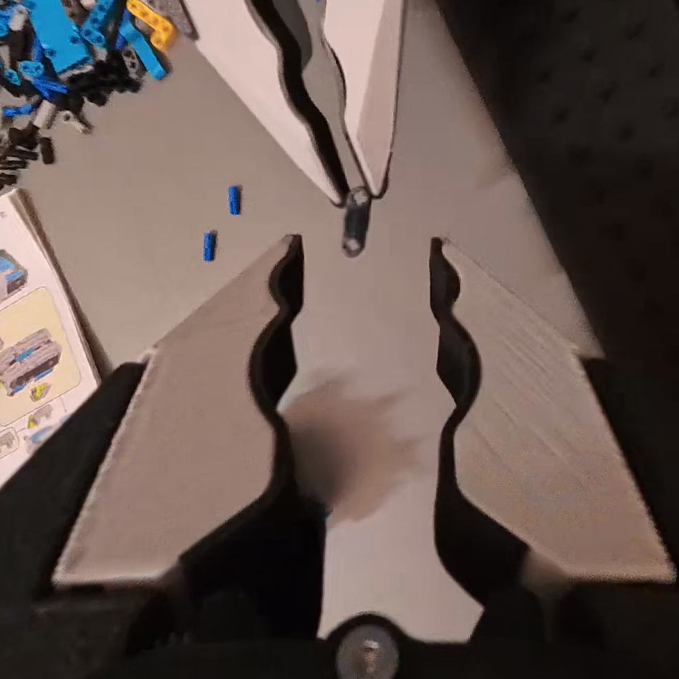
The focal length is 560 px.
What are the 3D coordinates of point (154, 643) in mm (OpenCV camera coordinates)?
(-19, 32, 64)

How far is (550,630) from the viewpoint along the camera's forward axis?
0.067m

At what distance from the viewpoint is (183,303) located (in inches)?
12.97

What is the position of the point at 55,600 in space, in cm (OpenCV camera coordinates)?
(-3.0, 2.7, 6.5)

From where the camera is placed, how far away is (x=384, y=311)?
1.000 ft

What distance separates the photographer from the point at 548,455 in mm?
76

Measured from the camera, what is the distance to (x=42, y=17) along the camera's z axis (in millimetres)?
327

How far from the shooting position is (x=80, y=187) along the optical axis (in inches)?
13.30

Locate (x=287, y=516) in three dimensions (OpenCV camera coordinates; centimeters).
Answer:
(-0.6, 2.2, 7.5)

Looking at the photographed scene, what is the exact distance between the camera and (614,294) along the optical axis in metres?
0.261

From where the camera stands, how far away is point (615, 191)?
0.256 metres

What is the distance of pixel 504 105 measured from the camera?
0.881 feet
